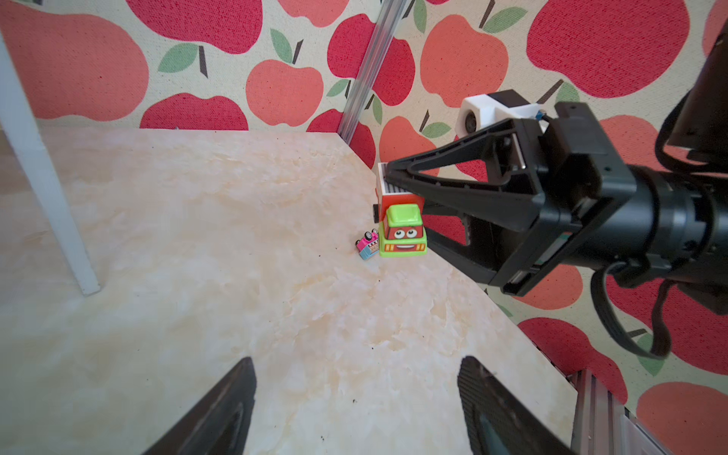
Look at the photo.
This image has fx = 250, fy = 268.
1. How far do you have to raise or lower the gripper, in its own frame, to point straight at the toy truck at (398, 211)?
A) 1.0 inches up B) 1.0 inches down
A)
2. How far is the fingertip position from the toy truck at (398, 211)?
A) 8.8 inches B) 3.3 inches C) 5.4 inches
B)
